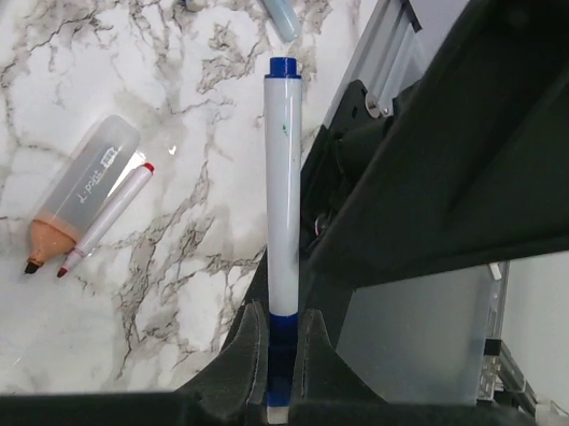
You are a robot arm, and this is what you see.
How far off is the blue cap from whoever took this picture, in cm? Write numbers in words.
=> Ten centimetres
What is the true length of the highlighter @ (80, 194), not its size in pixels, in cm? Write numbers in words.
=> Ten centimetres
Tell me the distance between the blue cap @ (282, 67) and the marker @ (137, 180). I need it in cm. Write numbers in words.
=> Nineteen centimetres
